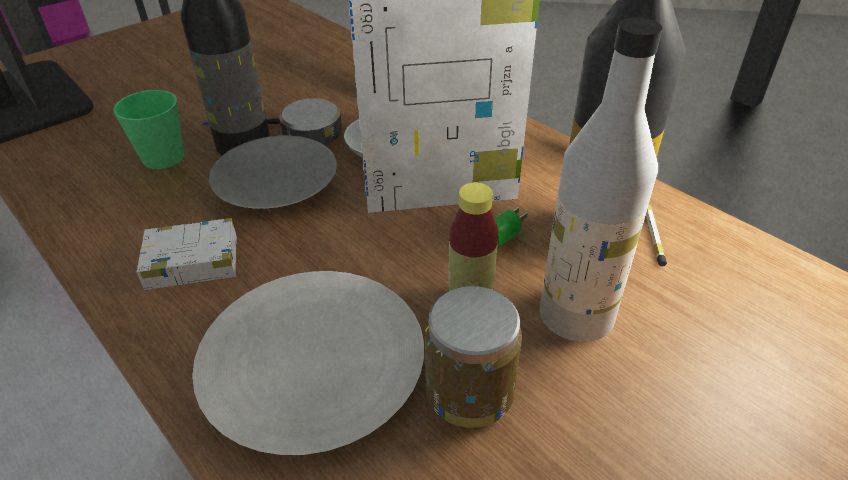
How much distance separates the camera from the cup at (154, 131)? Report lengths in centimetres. approximately 80.2 cm
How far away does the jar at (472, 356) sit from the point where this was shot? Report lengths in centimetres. approximately 48.2 cm
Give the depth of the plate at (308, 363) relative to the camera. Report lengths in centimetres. approximately 59.7 cm
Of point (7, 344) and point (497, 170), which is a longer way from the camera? point (7, 344)
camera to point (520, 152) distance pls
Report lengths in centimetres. approximately 74.2 cm
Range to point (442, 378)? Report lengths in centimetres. approximately 51.1 cm
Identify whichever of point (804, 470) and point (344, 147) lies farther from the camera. point (344, 147)
